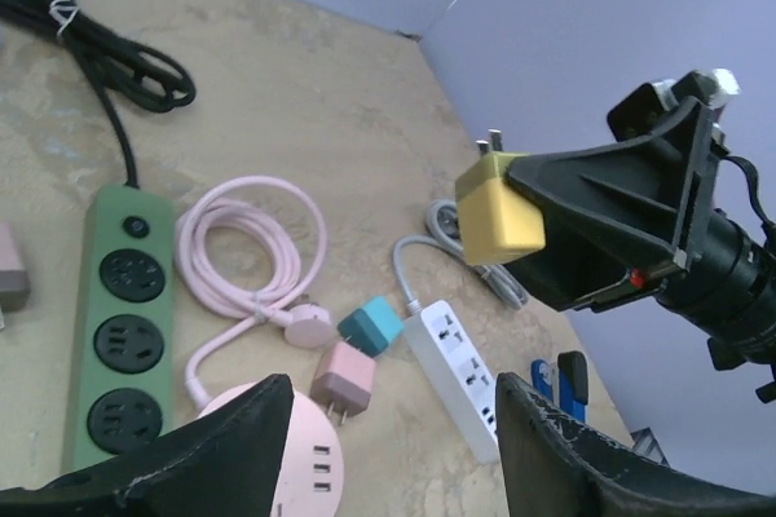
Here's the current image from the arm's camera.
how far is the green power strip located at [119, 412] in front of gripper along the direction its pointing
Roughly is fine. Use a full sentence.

Moving straight along its axis, the tool tip reaches the level of the green power strip after 5cm.

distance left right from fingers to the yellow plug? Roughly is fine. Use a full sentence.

I need to move sideways to line up with the yellow plug, and the move is 4cm to the right.

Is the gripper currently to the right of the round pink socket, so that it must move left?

Yes

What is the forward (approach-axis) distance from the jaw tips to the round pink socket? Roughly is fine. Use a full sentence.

The along-axis distance from the fingertips to the round pink socket works out to 5cm.

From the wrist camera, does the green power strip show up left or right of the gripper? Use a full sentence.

To reach the green power strip, the hand has to go left.

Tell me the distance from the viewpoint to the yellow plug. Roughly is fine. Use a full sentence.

From where the picture was taken, the yellow plug is about 22cm away.

